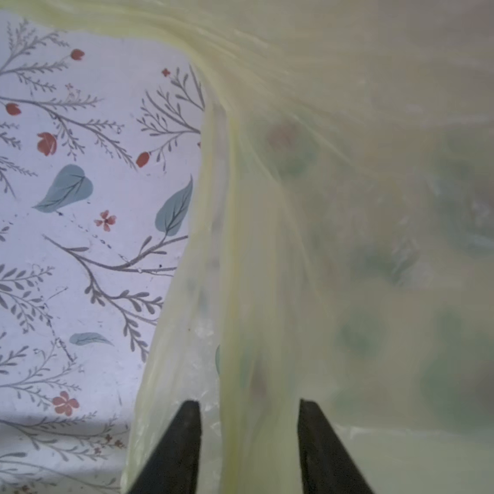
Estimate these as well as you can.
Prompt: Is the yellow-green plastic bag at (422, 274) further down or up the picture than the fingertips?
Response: Up.

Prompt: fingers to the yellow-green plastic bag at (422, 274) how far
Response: Approximately 0.127 m.

